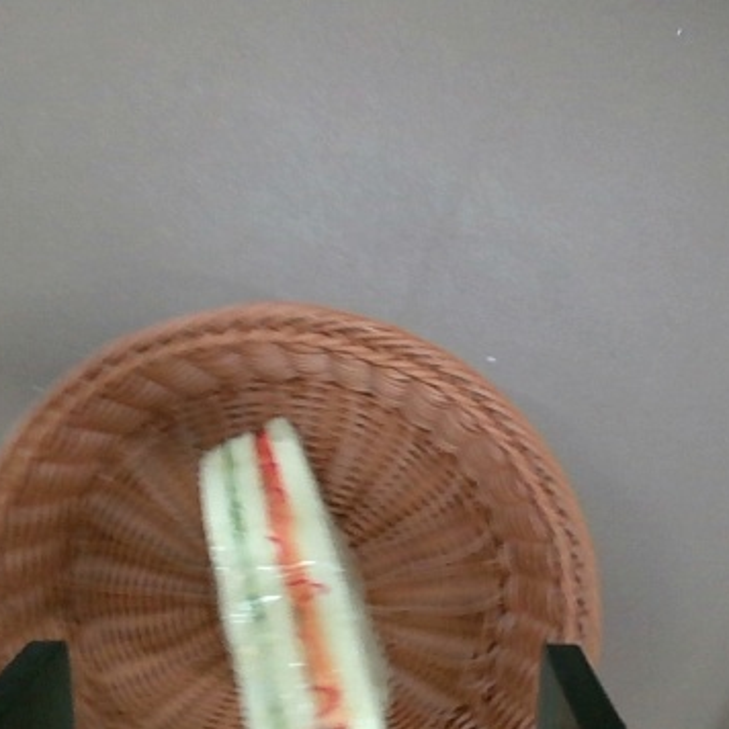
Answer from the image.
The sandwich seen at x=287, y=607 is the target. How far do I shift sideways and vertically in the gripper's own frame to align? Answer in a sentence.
The alignment correction needed for the sandwich seen at x=287, y=607 in the gripper frame is 2.0 cm left and 5.4 cm down.
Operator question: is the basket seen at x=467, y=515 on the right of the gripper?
Yes.
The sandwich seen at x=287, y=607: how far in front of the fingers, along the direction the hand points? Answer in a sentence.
Only counting the approach direction, the sandwich seen at x=287, y=607 is forward of the fingertip plane by 14.5 cm.
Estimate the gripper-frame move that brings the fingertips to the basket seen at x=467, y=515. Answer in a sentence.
Using the gripper's own axes, the move from the fingertips to the basket seen at x=467, y=515 is 6.2 cm right, 4.3 cm down and 22.9 cm forward.
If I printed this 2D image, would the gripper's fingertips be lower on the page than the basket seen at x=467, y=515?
Yes.
